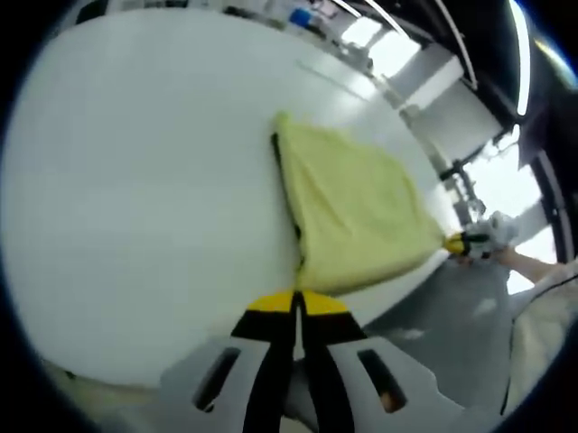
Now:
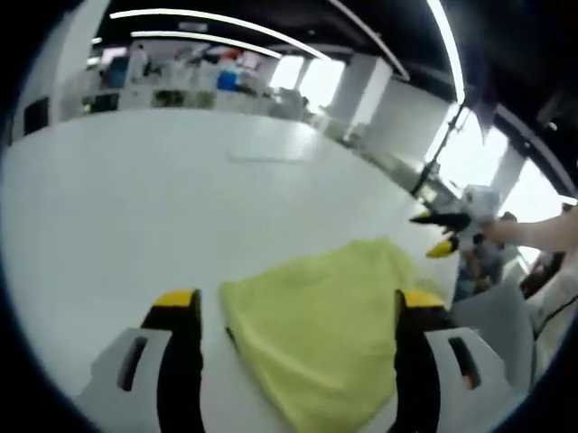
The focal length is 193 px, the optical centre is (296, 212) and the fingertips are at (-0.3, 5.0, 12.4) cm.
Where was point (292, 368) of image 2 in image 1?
[319, 186]
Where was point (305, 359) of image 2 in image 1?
[330, 189]
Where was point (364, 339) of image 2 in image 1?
[376, 208]
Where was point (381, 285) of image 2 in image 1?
[393, 187]
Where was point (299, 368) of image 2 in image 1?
[324, 190]
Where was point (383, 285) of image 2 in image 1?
[395, 189]
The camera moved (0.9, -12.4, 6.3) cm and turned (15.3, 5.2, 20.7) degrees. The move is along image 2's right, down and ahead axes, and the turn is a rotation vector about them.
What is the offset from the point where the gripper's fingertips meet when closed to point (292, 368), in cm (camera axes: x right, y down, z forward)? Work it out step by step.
In image 1: (319, 186)
Lens distortion: too large to triangulate
Depth ≈ 13.6 cm
Right of the camera ≈ -0.4 cm
Down from the camera ≈ 14.7 cm
From the fingertips = (right, down, depth) - fingertips = (-0.4, 14.7, 13.6) - (-0.3, 5.0, 12.4) = (-0.1, 9.7, 1.2) cm
Would the fingertips close on that exact spot? no
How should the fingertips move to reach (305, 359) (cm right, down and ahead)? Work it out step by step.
In image 1: (330, 189)
Lens distortion: too large to triangulate
Depth ≈ 14.9 cm
Right of the camera ≈ 0.9 cm
Down from the camera ≈ 14.6 cm
From the fingertips = (right, down, depth) - fingertips = (0.9, 14.6, 14.9) - (-0.3, 5.0, 12.4) = (1.2, 9.6, 2.5) cm
Would the fingertips close on that exact spot? no
